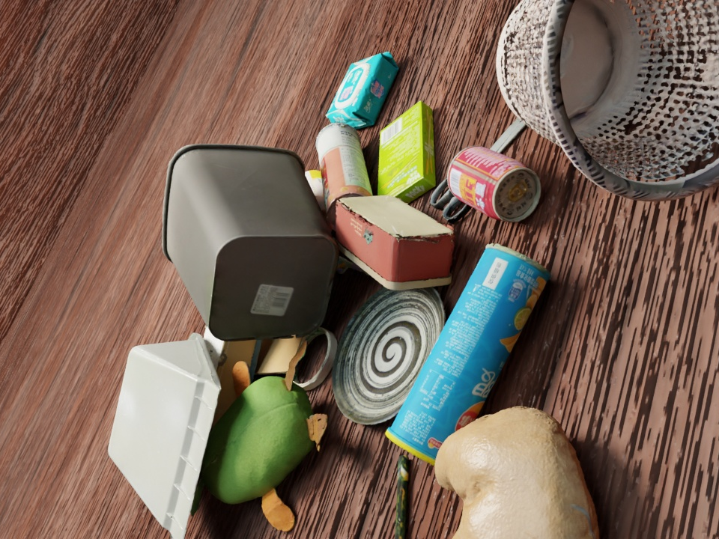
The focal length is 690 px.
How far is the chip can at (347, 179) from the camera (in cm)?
99.1
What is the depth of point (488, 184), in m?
0.719
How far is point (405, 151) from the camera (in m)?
0.939
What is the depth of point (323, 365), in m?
0.899
